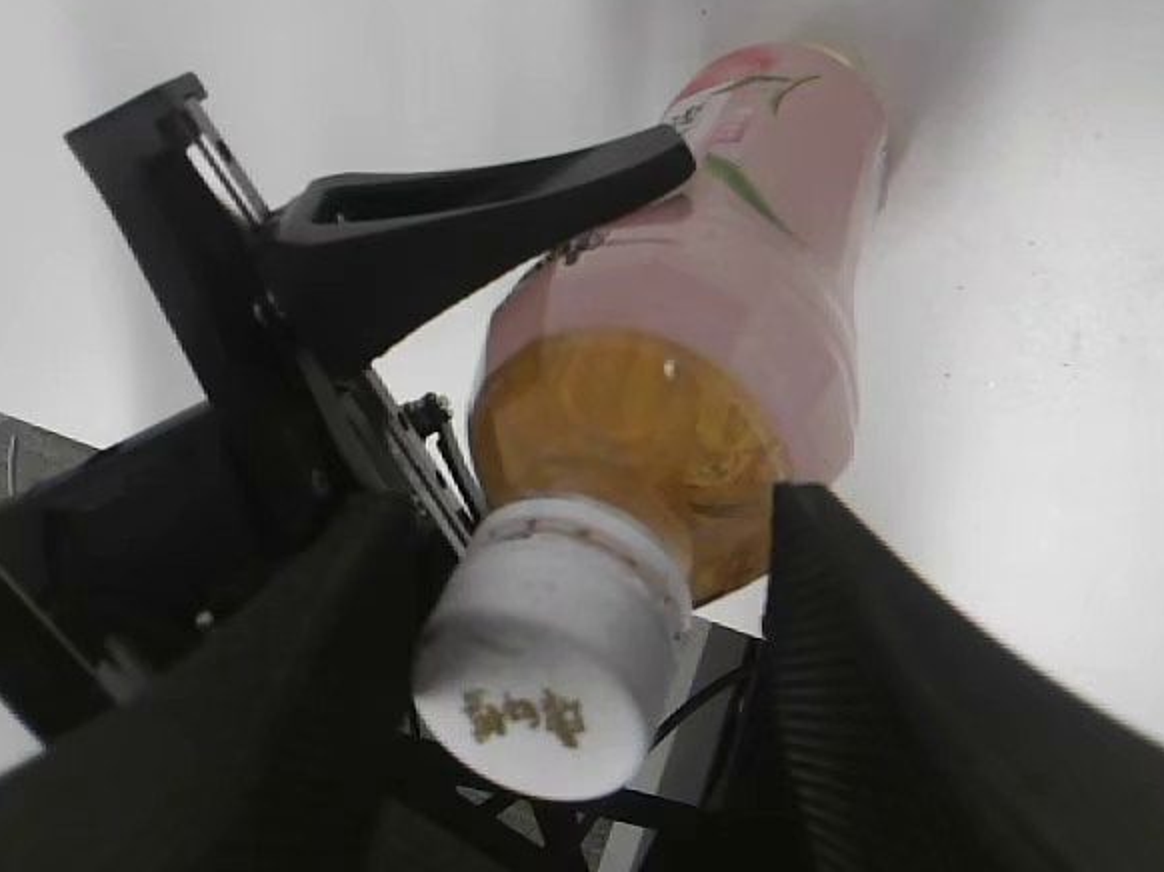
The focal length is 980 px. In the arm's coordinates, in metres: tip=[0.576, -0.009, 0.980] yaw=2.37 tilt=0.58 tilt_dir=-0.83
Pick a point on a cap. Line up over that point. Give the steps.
Cap: pixel (551, 643)
Where the gripper would land: (594, 561)
Error right in the picture ≈ 0.004 m
Error up in the picture ≈ 0.000 m
Picture right, in the arm's axes = (cos(yaw), sin(yaw)) = (cos(2.37), sin(2.37)) = (-0.717, 0.697)
Picture up, in the arm's axes = (-sin(yaw), cos(yaw)) = (-0.697, -0.717)
Move = error right * picture right + error up * picture up = 0.004 * (-0.717, 0.697) + 0.000 * (-0.697, -0.717) = (-0.003, 0.003) m
Target = tip + move = (0.576, -0.009) + (-0.003, 0.003) = (0.573, -0.006) m
Distance to move = sqrt((-0.003)^2 + 0.003^2) = 0.004 m
Lined up before moving (within 0.02 m)? 0.004 < 0.02, so yes
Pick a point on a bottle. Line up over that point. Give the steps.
Bottle: pixel (741, 313)
Where the gripper would land: (594, 561)
Error right in the picture ≈ 0.000 m
Error up in the picture ≈ 0.019 m
Picture right, in the arm's axes = (cos(yaw), sin(yaw)) = (cos(2.37), sin(2.37)) = (-0.717, 0.697)
Picture up, in the arm's axes = (-sin(yaw), cos(yaw)) = (-0.697, -0.717)
Move = error right * picture right + error up * picture up = 0.000 * (-0.717, 0.697) + 0.019 * (-0.697, -0.717) = (-0.013, -0.014) m
Target = tip + move = (0.576, -0.009) + (-0.013, -0.014) = (0.563, -0.023) m
Distance to move = sqrt((-0.013)^2 + (-0.014)^2) = 0.019 m
Lined up before moving (within 0.02 m)? 0.019 < 0.02, so yes
